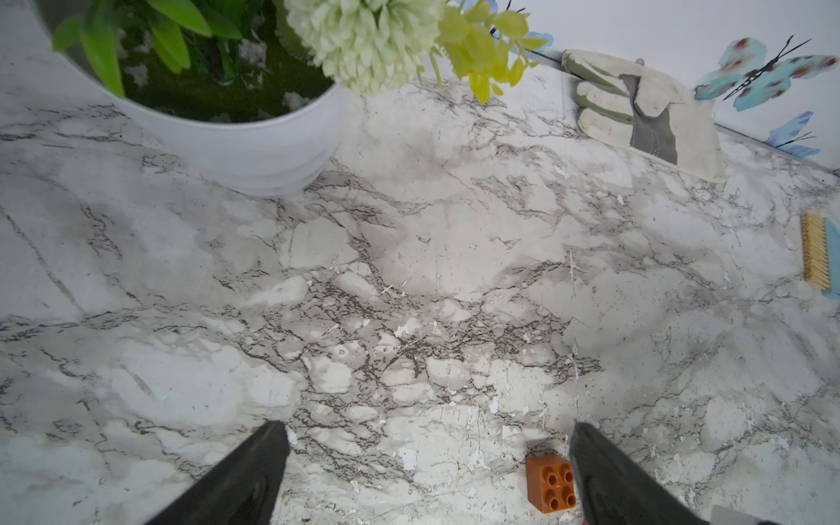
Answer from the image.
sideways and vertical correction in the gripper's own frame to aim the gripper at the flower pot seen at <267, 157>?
8.1 centimetres left, 6.7 centimetres up
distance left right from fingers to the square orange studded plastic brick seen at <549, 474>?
10.1 centimetres right
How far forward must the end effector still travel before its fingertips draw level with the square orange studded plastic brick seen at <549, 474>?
about 7.8 centimetres
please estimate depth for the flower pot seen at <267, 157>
about 15.2 centimetres
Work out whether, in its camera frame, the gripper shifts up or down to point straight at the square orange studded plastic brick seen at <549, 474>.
down
